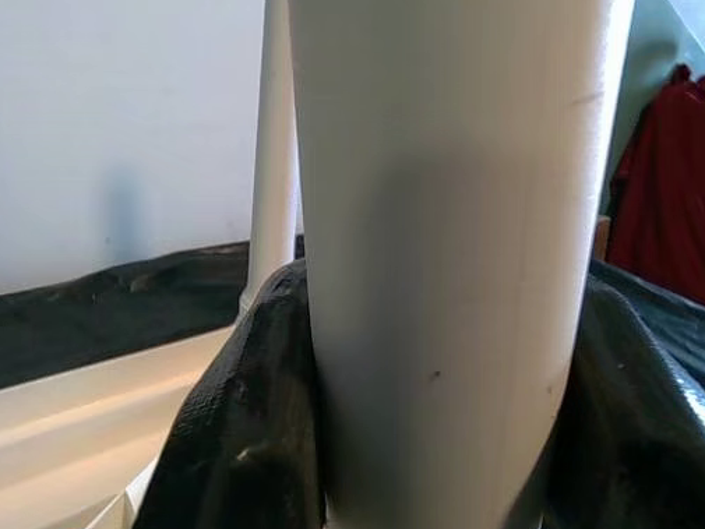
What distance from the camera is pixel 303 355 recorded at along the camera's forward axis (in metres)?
0.067

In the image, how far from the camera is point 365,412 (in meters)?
0.064

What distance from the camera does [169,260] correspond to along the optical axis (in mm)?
706

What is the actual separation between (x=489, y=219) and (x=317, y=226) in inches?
0.75

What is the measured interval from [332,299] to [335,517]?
3.3 centimetres

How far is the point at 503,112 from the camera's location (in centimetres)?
5.2

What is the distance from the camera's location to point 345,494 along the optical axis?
2.83 inches

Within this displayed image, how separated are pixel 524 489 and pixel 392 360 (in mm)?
24

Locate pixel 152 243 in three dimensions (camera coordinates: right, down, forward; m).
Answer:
(-0.258, -0.027, 0.733)

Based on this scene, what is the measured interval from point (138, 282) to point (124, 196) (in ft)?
0.372

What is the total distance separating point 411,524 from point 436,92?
49mm

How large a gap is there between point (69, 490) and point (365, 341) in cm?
42.4

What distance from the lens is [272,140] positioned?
1.122ft

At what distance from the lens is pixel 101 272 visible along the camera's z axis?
669 millimetres

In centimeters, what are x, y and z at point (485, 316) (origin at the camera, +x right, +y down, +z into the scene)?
(1.4, 0.5, 5.7)

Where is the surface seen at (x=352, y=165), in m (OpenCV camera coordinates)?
(0.000, -0.010, 0.057)

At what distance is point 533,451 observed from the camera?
6.4 cm

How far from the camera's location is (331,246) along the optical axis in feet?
0.201
